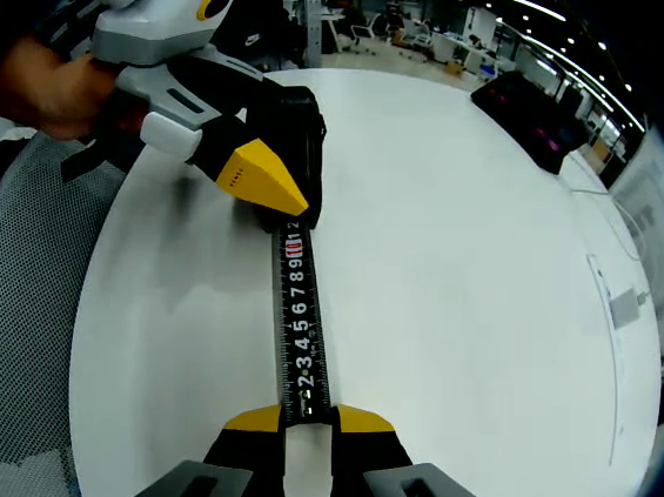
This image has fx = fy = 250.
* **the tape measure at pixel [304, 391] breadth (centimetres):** 2.2
